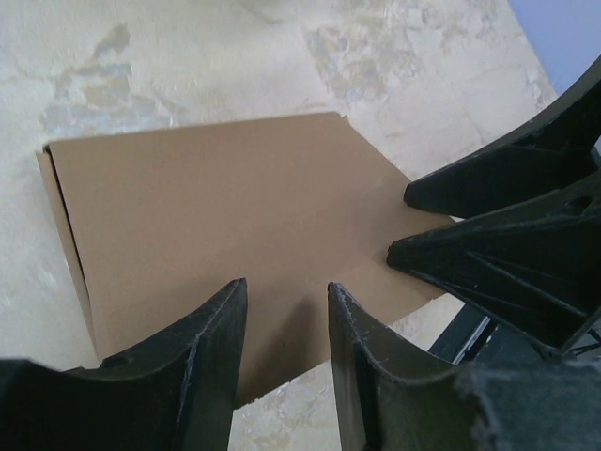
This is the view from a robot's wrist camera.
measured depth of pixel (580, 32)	51.9 centimeters
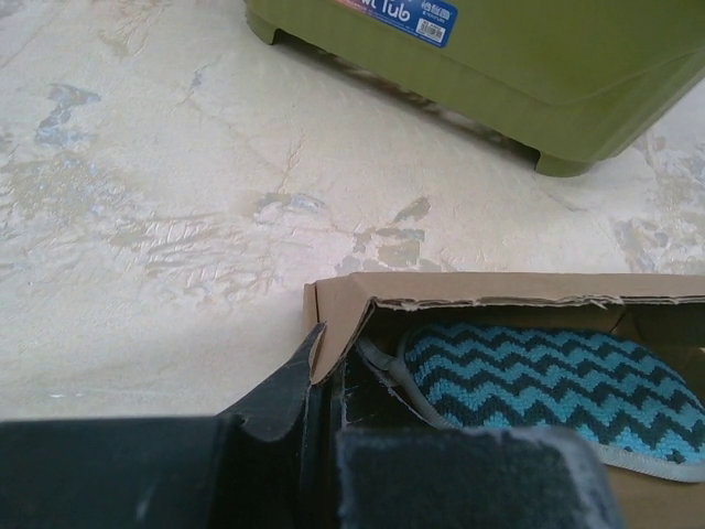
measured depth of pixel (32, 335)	20.7 centimeters
